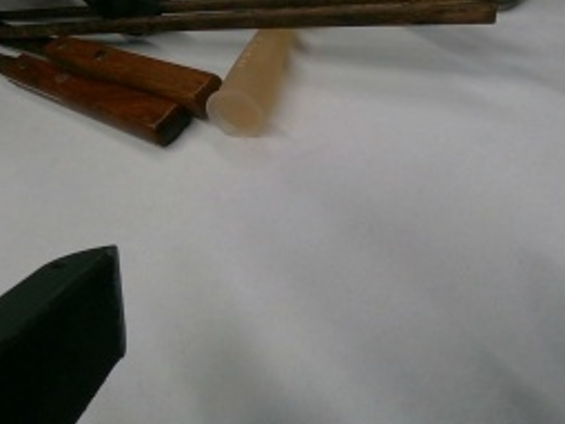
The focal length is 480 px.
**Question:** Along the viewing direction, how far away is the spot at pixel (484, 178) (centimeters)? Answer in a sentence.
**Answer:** From the lens, the spot at pixel (484, 178) is about 14.4 cm away.

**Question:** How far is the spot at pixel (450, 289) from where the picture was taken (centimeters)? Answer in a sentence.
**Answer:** The range from the camera to the spot at pixel (450, 289) is 12.4 cm.

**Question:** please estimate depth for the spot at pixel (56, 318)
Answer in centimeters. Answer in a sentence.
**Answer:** The camera is separated from the spot at pixel (56, 318) by 6.8 cm.

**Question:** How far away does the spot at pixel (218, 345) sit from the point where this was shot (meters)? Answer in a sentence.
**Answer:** Along the camera's viewing axis, the spot at pixel (218, 345) is 0.126 m out.

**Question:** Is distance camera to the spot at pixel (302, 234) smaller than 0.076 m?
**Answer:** no

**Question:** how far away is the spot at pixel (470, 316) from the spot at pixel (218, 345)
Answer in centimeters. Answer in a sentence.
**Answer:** The direct distance between the spot at pixel (218, 345) and the spot at pixel (470, 316) works out to 6.5 cm.

